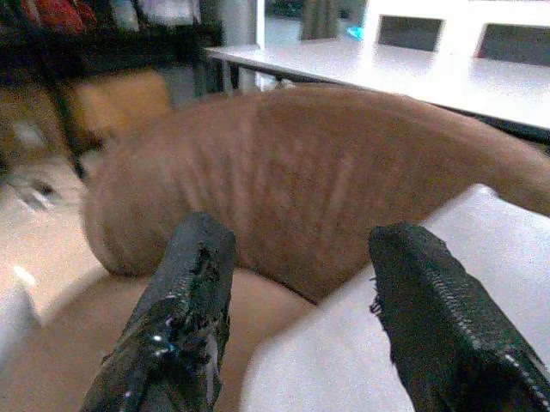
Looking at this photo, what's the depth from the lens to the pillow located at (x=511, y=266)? It's roughly 25.5 cm from the lens.
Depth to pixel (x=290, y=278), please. Its depth is about 62.9 cm.
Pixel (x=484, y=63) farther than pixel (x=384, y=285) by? 75.5 cm behind.
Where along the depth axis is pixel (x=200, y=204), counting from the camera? Its depth is about 63.9 cm.
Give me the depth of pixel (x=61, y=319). Around 58.6 cm.
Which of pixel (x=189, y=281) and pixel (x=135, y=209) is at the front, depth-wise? Pixel (x=189, y=281).
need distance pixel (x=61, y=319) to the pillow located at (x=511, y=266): I get 65.0 cm.
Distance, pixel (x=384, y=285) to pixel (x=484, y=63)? ~96.5 cm
